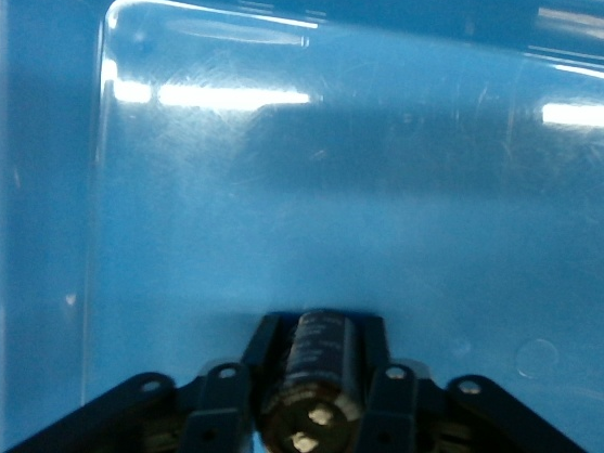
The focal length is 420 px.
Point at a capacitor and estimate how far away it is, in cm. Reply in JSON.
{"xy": [313, 406], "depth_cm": 11.6}
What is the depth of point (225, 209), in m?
0.151
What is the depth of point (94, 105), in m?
0.142
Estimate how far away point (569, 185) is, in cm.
14.9
